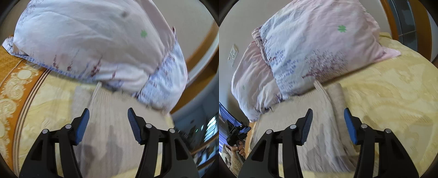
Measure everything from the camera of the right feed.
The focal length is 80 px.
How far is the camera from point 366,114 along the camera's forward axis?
15.0cm

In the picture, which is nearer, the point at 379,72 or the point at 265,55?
the point at 379,72

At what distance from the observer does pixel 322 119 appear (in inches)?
7.12

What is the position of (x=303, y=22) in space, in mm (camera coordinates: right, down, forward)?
(-71, -190, 176)

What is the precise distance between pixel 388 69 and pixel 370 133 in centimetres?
19.9

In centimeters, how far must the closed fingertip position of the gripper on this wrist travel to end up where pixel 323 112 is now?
6.5

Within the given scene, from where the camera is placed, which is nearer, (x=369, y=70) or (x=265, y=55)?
(x=369, y=70)

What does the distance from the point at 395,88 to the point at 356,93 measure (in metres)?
0.097

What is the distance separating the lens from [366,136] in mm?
61

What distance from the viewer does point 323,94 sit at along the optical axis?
20.4 cm

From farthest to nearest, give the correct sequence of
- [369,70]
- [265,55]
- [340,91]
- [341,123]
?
[265,55], [369,70], [340,91], [341,123]

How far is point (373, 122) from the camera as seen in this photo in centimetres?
13.1

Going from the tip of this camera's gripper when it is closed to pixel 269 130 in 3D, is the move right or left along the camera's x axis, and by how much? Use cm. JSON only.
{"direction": "left", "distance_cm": 6.2}

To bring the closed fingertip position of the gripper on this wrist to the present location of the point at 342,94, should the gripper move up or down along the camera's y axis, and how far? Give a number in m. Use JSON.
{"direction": "up", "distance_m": 0.025}

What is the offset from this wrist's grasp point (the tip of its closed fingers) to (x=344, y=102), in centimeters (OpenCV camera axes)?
(3.3, -0.8, 4.5)

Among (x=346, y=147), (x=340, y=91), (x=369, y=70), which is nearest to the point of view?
(x=346, y=147)

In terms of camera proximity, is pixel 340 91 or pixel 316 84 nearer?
pixel 340 91

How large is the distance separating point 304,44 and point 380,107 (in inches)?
9.30

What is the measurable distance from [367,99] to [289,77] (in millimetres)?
238

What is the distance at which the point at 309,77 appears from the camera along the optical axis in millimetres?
245

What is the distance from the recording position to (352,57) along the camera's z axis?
0.678ft

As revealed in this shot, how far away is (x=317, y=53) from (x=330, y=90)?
4.11 inches

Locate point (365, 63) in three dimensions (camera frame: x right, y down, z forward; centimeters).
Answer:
(10.8, -7.6, 22.2)

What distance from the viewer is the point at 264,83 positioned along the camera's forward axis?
0.308 m

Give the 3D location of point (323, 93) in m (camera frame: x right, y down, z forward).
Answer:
(-0.012, 0.011, 0.204)

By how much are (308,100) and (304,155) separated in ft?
0.524

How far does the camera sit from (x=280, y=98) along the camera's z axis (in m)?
0.336
